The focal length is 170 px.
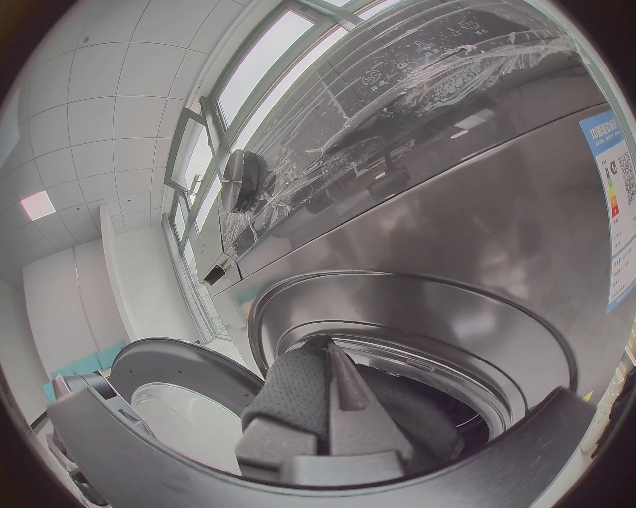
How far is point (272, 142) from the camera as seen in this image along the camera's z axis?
0.117 m

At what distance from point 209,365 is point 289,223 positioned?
0.292m

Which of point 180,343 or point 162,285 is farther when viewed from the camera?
point 162,285

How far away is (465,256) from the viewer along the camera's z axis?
0.224 feet

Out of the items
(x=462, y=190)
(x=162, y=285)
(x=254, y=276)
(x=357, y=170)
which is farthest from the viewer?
(x=162, y=285)

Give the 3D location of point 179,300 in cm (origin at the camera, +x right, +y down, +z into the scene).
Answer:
(-282.8, 95.5, 284.1)

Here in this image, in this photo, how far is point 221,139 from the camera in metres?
1.361

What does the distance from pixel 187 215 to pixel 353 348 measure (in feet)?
10.448

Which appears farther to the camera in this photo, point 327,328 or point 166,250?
point 166,250

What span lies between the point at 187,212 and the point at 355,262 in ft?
10.496

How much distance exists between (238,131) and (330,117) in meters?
1.706

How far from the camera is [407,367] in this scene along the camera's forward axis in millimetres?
105

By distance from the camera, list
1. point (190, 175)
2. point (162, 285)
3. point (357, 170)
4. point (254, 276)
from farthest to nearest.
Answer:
point (162, 285) > point (190, 175) > point (254, 276) > point (357, 170)

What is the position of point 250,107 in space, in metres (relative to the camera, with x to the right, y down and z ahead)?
(-0.567, -1.213, 1.100)

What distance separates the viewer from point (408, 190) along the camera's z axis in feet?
0.249

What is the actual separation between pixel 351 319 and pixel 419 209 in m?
0.097

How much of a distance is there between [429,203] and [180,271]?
13.555 ft

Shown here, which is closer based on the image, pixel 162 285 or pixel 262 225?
pixel 262 225

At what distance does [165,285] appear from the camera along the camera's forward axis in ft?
8.854

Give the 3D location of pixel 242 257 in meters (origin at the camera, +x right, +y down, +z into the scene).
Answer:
(-0.085, 0.004, 0.182)

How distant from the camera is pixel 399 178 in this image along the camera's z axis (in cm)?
7.6

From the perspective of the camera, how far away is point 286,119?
10.6cm

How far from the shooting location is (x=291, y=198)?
0.373 ft
